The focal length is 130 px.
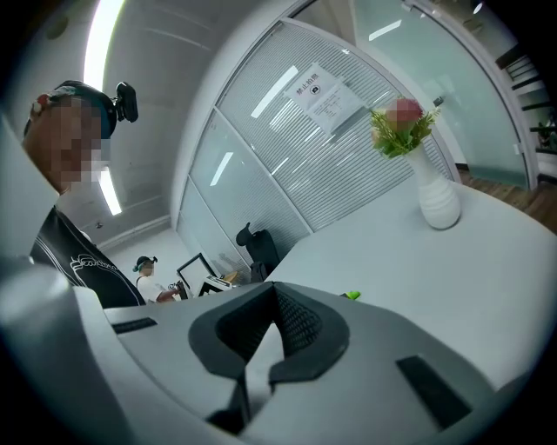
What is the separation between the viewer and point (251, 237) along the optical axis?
48.02 inches

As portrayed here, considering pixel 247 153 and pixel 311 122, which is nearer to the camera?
pixel 311 122

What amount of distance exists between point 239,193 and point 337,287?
127.2 centimetres

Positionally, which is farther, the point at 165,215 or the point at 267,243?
the point at 165,215

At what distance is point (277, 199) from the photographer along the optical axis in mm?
1154

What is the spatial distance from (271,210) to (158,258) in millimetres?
3515

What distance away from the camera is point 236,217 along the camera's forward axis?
153.5 centimetres

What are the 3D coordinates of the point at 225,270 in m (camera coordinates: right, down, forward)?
(-0.959, 0.943, 2.241)

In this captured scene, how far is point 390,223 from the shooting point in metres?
0.401

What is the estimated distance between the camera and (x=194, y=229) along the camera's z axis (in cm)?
235.7

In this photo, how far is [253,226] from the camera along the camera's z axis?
143.0cm

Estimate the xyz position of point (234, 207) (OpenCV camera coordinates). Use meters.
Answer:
(-0.507, -0.144, 1.490)

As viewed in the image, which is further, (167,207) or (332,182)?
(167,207)

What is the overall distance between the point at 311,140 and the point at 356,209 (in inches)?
22.98

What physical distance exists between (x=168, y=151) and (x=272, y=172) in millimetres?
2458

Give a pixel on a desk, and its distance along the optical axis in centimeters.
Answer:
(383,269), 26.8 centimeters

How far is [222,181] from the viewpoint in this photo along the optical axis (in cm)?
144.7

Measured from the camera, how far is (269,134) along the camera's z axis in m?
0.969
